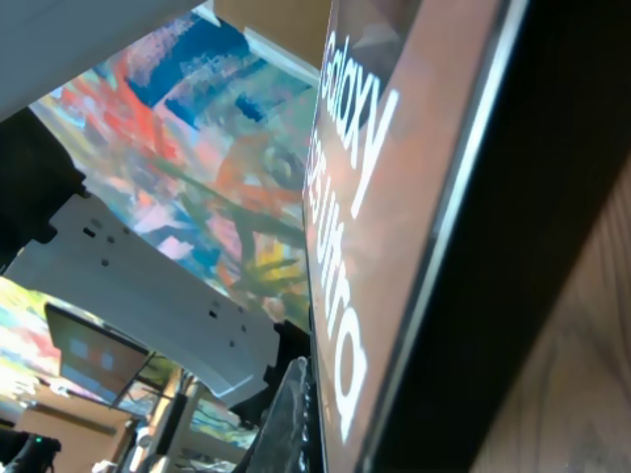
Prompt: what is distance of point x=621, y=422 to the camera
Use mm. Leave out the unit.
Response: 246

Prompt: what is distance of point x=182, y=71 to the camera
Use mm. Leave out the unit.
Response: 839

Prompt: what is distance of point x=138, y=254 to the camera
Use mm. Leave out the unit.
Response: 299

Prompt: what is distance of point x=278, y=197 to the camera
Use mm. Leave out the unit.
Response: 1063

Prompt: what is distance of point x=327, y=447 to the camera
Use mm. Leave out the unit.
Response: 64

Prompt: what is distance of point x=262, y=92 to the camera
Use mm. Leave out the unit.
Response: 834

